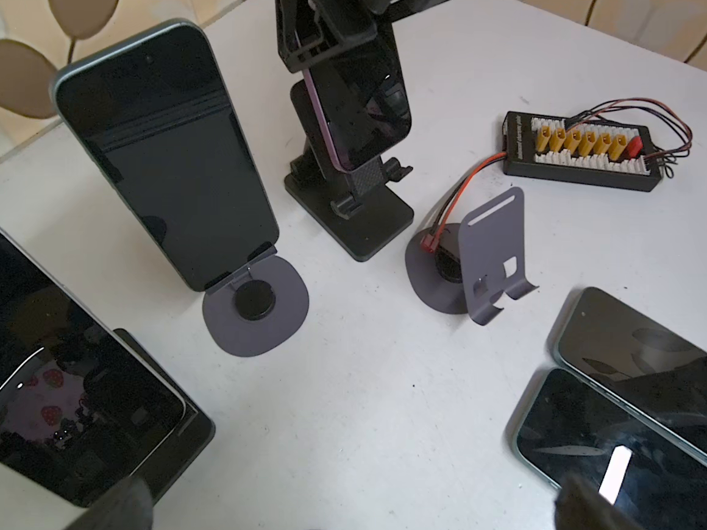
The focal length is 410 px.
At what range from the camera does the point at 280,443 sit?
0.928ft

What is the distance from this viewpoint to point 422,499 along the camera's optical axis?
0.265 m

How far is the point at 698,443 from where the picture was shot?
275mm

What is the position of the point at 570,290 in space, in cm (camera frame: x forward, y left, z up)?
(33.8, -18.0, -2.0)

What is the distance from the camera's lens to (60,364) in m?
0.201

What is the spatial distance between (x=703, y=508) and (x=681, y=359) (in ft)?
0.305

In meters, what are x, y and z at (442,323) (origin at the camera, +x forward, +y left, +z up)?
(0.324, -0.070, -0.043)

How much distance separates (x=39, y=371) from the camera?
0.196 meters

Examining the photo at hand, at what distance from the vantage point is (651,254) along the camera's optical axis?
35.3 centimetres

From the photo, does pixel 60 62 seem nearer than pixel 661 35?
Yes

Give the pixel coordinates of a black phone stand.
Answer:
(357, 212)

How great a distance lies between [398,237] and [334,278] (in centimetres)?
6.8

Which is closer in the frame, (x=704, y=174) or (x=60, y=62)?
(x=704, y=174)

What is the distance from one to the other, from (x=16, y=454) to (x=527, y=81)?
0.530 metres

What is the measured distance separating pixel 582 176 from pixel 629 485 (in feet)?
0.809

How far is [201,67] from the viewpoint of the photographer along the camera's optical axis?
0.197m

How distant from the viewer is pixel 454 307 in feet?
1.082

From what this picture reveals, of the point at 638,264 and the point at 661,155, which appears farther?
the point at 661,155

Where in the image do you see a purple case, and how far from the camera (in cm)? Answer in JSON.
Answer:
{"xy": [357, 106], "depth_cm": 26.8}
